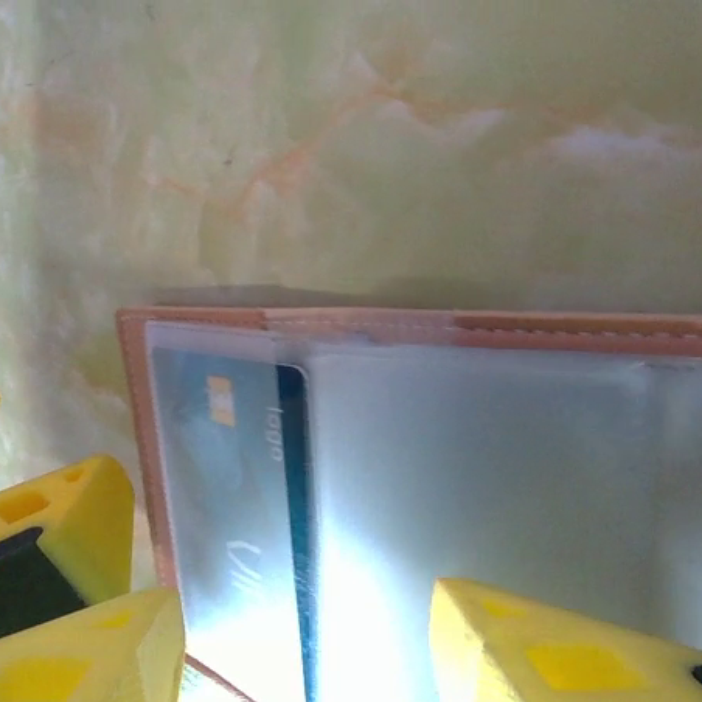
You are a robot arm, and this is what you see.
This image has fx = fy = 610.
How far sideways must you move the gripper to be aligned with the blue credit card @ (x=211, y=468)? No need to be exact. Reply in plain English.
Taken left-right from the claw, the blue credit card @ (x=211, y=468) is located 0.02 metres left.
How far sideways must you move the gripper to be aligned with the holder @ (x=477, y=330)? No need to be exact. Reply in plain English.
Taken left-right from the claw, the holder @ (x=477, y=330) is located 0.03 metres right.
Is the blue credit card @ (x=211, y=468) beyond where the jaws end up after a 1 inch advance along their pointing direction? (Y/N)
Y
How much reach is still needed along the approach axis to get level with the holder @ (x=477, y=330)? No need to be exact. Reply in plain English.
The forward offset of the holder @ (x=477, y=330) from the gripper's fingertips along the tool axis is 0.02 metres.
